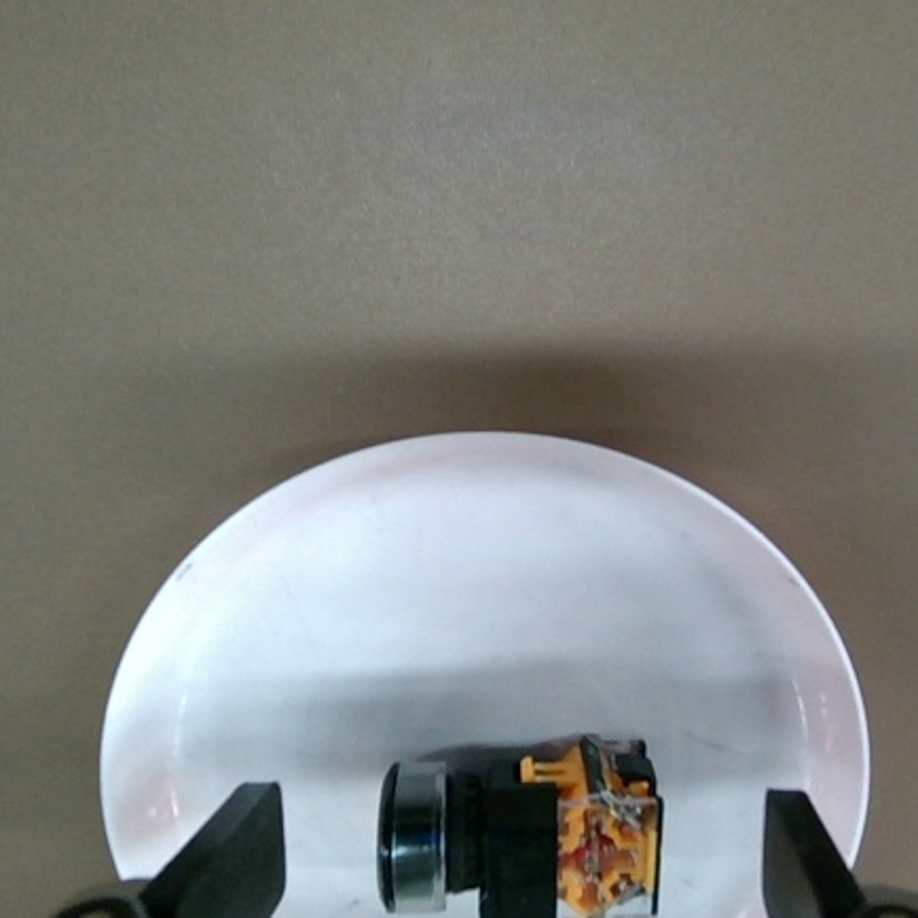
- How far are the tips of the gripper jaws from the switch at <517, 836>?
(A) 0.8 inches
(B) 1.2 inches
- (B) 1.2 inches
